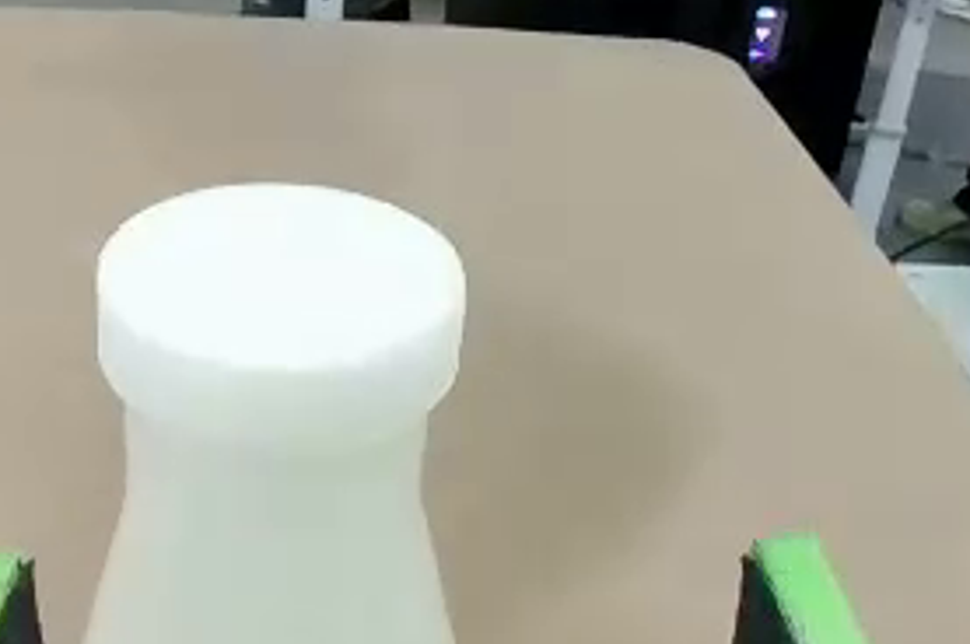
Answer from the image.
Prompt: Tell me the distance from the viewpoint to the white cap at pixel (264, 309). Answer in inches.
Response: Around 6.4 in.

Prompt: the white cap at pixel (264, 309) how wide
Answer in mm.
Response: Around 48 mm.

